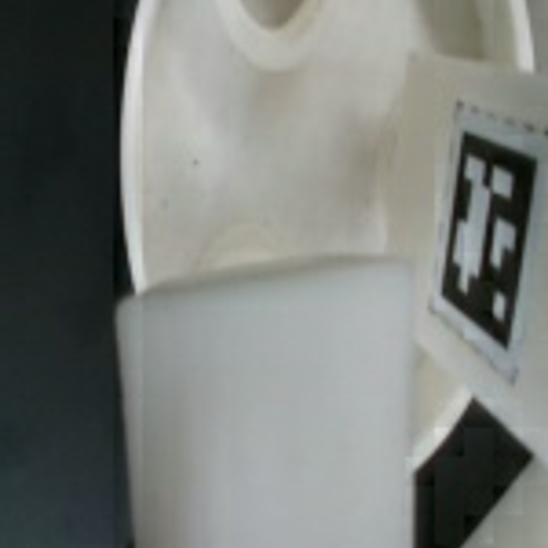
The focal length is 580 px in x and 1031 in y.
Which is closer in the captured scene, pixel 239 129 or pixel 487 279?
pixel 487 279

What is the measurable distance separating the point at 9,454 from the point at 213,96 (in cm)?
8.9

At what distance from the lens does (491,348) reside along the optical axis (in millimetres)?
113

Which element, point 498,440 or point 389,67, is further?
point 498,440

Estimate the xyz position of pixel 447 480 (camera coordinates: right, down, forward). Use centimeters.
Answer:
(5.5, 3.7, 18.8)

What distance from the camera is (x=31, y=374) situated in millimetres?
171

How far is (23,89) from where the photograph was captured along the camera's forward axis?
161 mm

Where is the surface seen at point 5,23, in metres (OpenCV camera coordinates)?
(-0.075, -0.039, 0.158)

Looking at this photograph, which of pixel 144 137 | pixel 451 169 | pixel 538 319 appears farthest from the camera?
pixel 144 137

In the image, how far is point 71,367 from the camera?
172mm

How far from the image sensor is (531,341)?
10.5 centimetres

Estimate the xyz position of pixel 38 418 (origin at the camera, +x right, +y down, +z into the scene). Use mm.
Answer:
(-72, 25, 172)

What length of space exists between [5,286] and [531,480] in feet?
0.53

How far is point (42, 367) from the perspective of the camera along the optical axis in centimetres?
17.1

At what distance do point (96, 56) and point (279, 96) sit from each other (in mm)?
52

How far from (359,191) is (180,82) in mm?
54

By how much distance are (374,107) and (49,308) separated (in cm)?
10.1

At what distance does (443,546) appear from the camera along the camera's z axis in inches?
7.51

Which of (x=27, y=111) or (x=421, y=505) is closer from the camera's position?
(x=27, y=111)

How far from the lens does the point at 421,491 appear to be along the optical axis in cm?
18.7

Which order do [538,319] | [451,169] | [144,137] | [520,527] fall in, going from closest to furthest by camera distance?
[538,319] → [451,169] → [144,137] → [520,527]

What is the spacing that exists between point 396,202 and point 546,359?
0.05 meters

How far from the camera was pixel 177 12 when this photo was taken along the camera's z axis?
15.4cm
